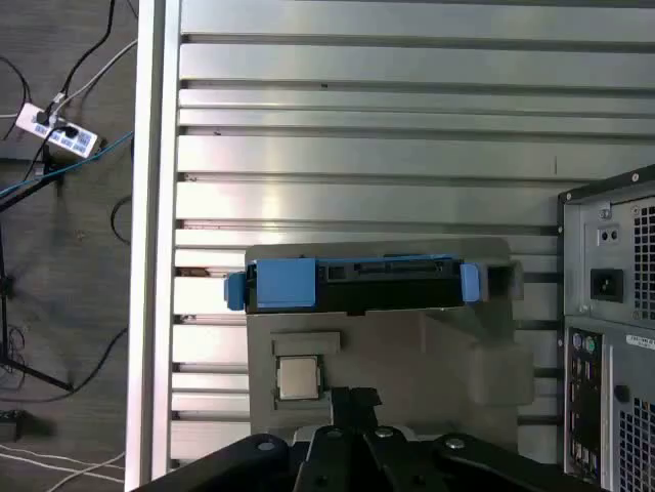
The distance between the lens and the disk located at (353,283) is 7 inches.
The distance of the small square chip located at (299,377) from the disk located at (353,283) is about 6 inches.
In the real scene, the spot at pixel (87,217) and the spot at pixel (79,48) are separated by 20 inches, point to point.
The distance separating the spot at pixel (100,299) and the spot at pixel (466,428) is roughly 45 inches.
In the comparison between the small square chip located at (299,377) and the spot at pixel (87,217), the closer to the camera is the small square chip located at (299,377).
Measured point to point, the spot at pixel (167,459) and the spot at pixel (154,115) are 11 inches apart.
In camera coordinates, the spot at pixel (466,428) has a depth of 13 inches.
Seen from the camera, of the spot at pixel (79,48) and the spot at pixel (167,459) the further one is the spot at pixel (79,48).
